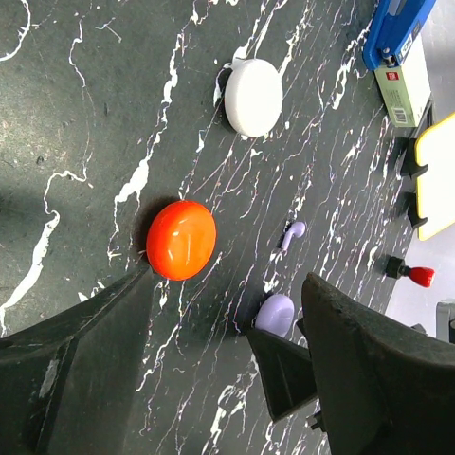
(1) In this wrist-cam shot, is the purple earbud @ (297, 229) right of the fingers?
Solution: Yes
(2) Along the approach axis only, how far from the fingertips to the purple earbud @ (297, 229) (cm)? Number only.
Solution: 14.5
